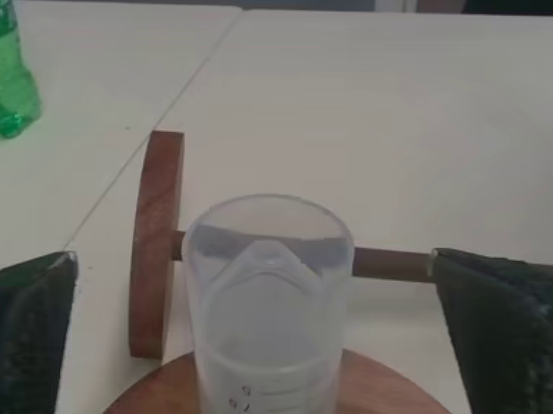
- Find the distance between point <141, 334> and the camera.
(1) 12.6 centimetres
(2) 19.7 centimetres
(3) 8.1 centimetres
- 2
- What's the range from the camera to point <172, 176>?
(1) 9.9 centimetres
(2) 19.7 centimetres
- 2
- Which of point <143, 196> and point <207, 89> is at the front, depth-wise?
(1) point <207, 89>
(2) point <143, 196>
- 2
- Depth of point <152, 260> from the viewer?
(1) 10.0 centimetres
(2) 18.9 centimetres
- 2
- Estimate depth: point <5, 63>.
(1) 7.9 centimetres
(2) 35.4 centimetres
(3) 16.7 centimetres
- 2
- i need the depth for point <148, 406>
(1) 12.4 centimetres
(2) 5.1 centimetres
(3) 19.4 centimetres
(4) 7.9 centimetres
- 3
